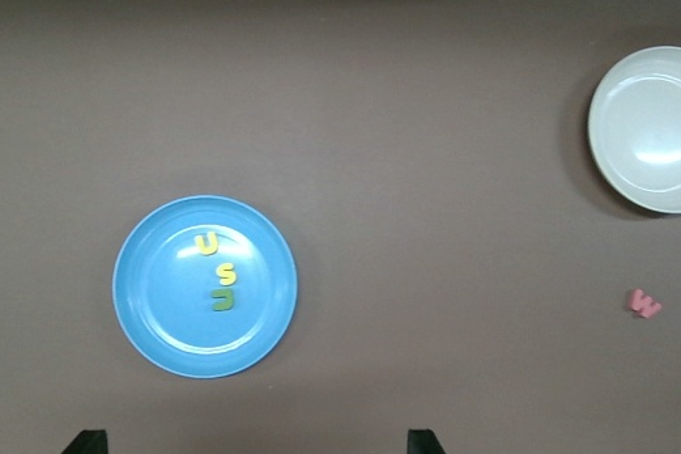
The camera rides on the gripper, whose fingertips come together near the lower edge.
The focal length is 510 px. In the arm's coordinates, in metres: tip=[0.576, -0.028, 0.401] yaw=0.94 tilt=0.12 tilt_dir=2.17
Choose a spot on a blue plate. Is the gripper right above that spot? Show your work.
Blue plate: pixel (204, 274)
Where the gripper would land: (269, 312)
Error right in the picture ≈ -0.072 m
Error up in the picture ≈ 0.044 m
Picture right, in the arm's axes = (cos(yaw), sin(yaw)) = (cos(0.94), sin(0.94)) = (0.590, 0.808)
Picture up, in the arm's axes = (-sin(yaw), cos(yaw)) = (-0.808, 0.590)
Move = error right · picture right + error up · picture up = -0.072 · (0.590, 0.808) + 0.044 · (-0.808, 0.590) = (-0.078, -0.032) m
New position = tip + move = (0.576, -0.028) + (-0.078, -0.032) = (0.498, -0.060) m
Distance to move = √((-0.078)² + (-0.032)²) = 0.084 m
Lined up (within 0.02 m)? 0.084 ≥ 0.02, so no
